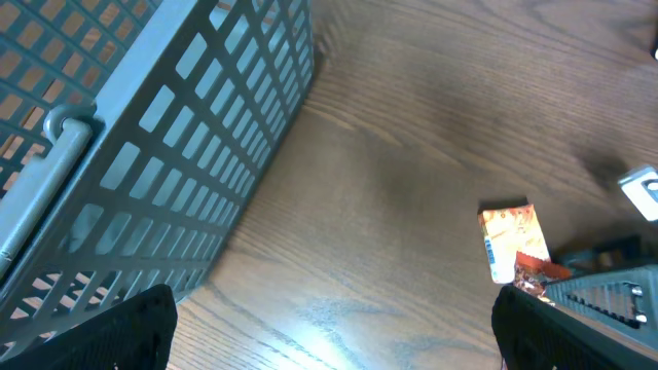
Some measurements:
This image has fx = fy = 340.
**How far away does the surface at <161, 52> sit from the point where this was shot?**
0.145 m.

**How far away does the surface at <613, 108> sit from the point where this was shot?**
0.391 m.

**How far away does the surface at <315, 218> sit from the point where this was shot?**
0.395 m.

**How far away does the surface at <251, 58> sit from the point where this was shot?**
0.245 m.

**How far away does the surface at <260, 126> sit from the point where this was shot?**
0.314 m.

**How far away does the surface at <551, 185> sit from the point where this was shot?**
0.374 m.

